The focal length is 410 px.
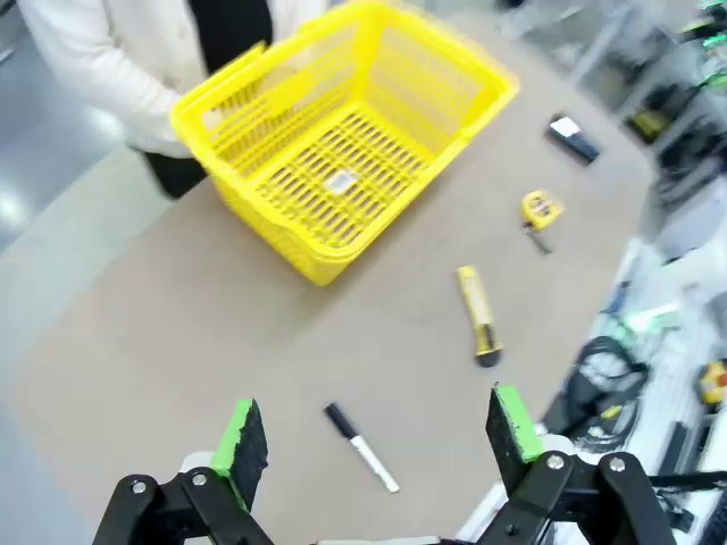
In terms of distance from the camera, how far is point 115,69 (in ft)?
1.379

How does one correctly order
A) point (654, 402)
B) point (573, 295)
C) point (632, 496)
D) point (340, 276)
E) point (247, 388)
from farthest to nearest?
point (654, 402) → point (573, 295) → point (340, 276) → point (247, 388) → point (632, 496)

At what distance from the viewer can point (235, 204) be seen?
496mm

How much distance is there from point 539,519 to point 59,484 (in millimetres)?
577

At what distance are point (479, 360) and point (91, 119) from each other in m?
2.071

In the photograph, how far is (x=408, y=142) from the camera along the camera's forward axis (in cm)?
62.9

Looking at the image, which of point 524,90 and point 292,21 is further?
point 524,90

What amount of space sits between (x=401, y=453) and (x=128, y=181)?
1602 millimetres

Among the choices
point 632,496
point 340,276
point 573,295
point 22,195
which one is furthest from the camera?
point 22,195

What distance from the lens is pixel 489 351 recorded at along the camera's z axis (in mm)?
531

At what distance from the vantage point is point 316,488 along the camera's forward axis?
447 millimetres

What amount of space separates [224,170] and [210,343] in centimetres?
23.1

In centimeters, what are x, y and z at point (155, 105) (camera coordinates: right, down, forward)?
(-27.9, -23.2, 47.5)

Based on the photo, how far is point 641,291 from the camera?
0.765 meters

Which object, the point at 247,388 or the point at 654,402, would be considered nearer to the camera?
the point at 247,388

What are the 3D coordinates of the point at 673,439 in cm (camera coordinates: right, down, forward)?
(69.8, 36.6, 67.5)

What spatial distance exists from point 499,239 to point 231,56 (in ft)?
1.620

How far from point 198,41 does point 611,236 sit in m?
0.752

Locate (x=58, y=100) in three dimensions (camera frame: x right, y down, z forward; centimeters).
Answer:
(-166.1, -96.6, 166.6)

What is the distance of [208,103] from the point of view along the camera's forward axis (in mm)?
407

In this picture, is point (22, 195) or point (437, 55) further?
point (22, 195)

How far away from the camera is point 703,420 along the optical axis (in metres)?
0.707

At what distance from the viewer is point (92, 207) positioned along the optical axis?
1457 mm
